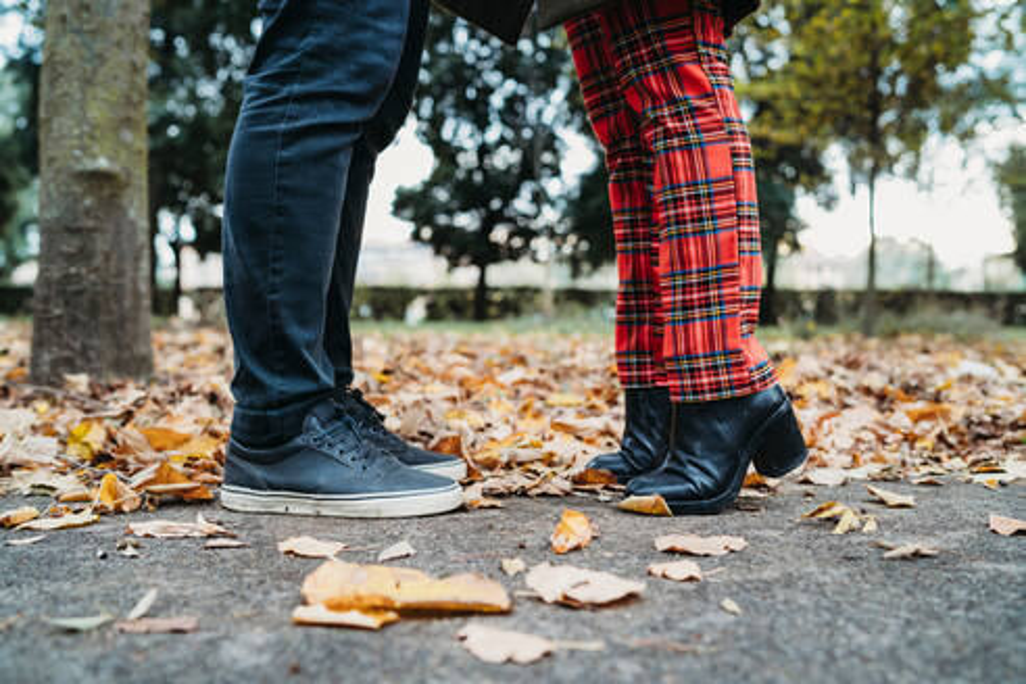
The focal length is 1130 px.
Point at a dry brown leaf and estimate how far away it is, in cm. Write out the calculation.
Location: (401, 591)
Edge pixels: (303, 582), (509, 599)
Apparent size = √((509 - 303)² + (599 - 582)²) = 207 px
Real size ≈ 18.5 cm
Depth = focal length · real size / apparent size = 1130 · 18.5 / 207 = 101.0 cm
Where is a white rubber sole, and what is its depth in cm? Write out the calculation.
Location: (343, 503)
Edge pixels: (222, 501), (461, 503)
Apparent size = √((461 - 222)² + (503 - 501)²) = 239 px
Real size ≈ 28.3 cm
Depth = focal length · real size / apparent size = 1130 · 28.3 / 239 = 133.8 cm
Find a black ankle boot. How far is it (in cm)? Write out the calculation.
Location: (724, 451)
Edge pixels: (632, 495), (793, 411)
Apparent size = √((793 - 632)² + (495 - 411)²) = 182 px
Real size ≈ 21.9 cm
Depth = focal length · real size / apparent size = 1130 · 21.9 / 182 = 136.0 cm
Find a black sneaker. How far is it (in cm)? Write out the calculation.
Location: (330, 476)
Edge pixels: (226, 466), (461, 491)
Apparent size = √((461 - 226)² + (491 - 466)²) = 236 px
Real size ≈ 28.2 cm
Depth = focal length · real size / apparent size = 1130 · 28.2 / 236 = 135.0 cm
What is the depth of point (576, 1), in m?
1.386
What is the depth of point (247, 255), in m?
1.315
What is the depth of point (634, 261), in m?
1.542
